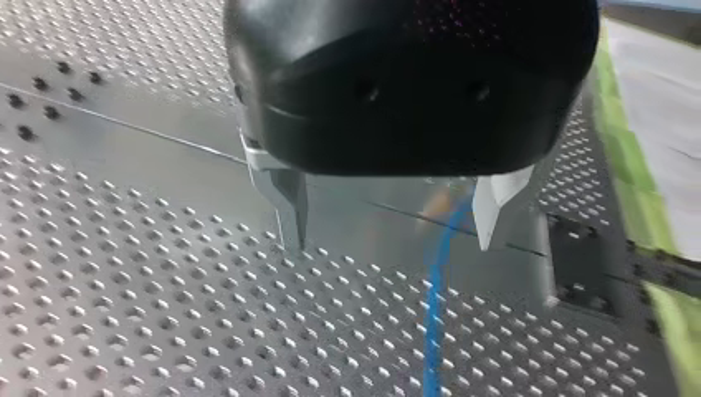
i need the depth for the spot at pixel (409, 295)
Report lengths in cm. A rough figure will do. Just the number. 35
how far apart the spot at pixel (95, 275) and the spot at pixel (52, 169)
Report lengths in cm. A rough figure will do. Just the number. 10
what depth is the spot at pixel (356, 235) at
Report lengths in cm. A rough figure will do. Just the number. 38
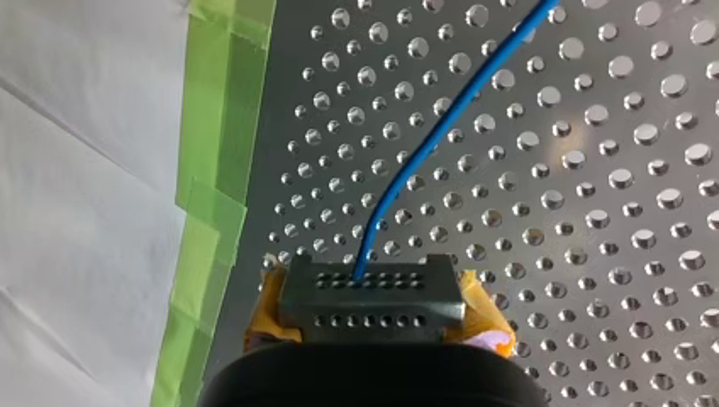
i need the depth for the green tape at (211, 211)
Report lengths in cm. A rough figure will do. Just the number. 32
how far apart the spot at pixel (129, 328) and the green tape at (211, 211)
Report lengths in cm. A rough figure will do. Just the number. 16
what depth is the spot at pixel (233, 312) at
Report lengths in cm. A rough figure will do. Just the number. 34
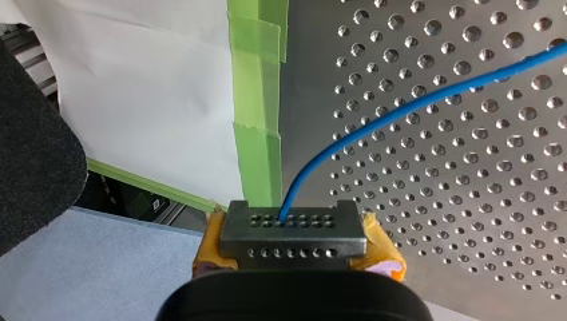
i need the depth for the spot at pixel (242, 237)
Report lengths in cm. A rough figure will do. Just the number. 12
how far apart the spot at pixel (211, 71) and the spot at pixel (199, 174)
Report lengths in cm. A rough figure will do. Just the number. 13
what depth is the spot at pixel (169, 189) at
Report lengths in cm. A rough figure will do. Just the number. 47
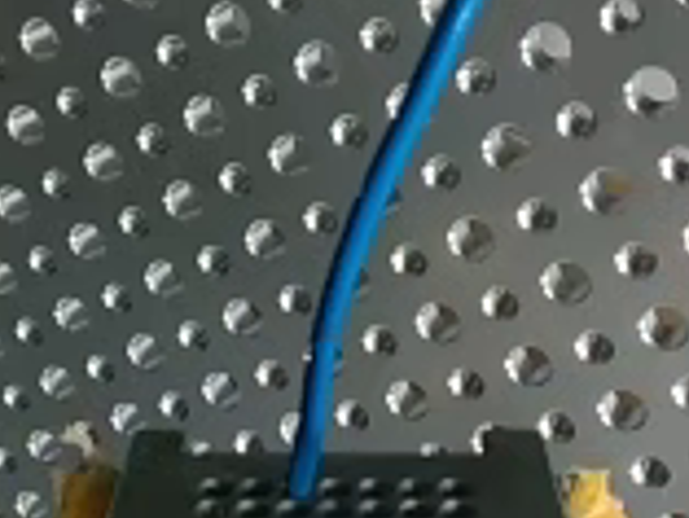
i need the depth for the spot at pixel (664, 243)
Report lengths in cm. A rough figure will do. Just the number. 24
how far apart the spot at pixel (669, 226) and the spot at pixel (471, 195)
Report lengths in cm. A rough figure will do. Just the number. 4
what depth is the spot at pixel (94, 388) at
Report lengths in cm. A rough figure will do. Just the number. 31
